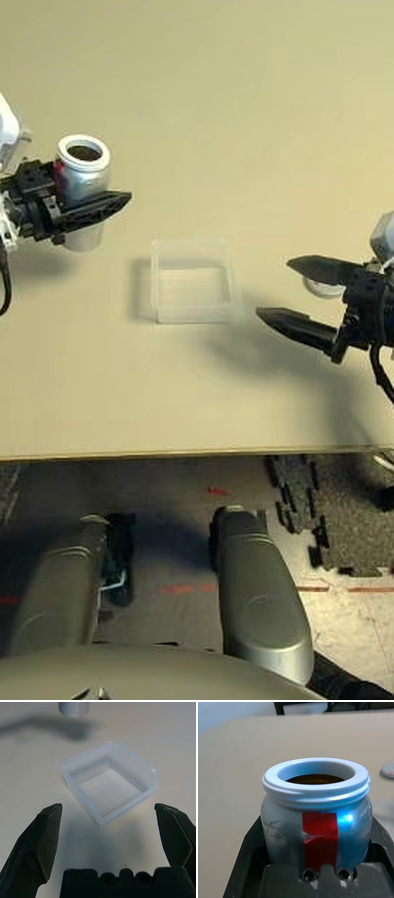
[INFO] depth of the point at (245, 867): 7.1 cm
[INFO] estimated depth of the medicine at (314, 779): 10.3 cm
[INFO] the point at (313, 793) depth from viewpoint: 6.6 cm
